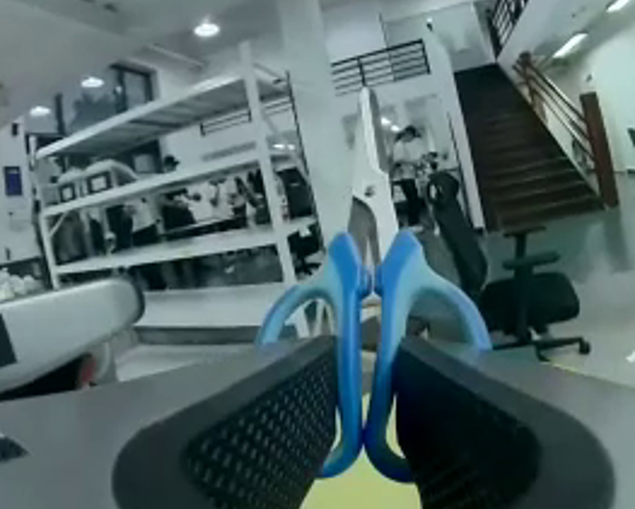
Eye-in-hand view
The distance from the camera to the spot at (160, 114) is 1.88 meters.
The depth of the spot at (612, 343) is 1.55 meters.
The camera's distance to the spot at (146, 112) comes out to 1.79 meters.
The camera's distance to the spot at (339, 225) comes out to 2.08 meters.
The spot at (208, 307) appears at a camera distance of 2.14 meters.
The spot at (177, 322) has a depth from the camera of 2.05 meters.
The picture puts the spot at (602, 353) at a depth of 1.53 meters.
